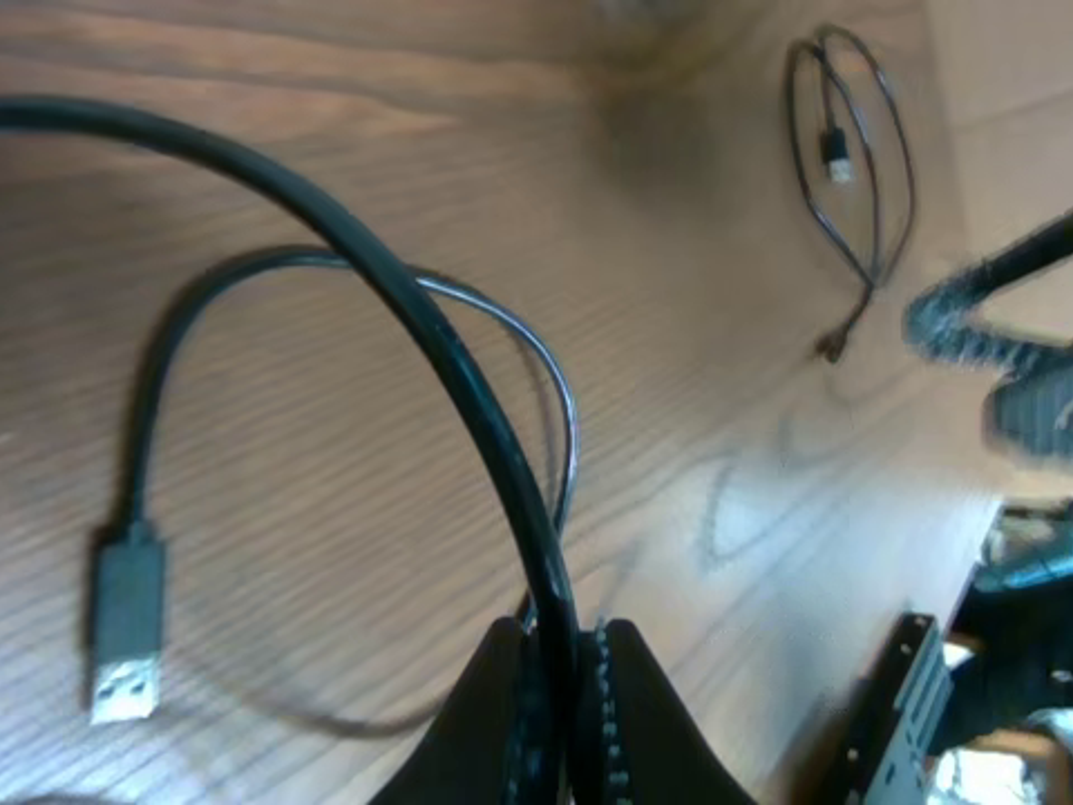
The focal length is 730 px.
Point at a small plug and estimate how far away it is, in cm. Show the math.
Location: (128, 589)
Endpoints: (122, 718), (132, 523)
Apparent size = √((132 - 122)² + (718 - 523)²) = 195 px
Physical size ≈ 4.5 cm
Depth = focal length · physical size / apparent size = 730 · 4.5 / 195 = 16.8 cm
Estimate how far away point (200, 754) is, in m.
0.18
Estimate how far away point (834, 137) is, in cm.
49.3
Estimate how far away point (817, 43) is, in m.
0.50
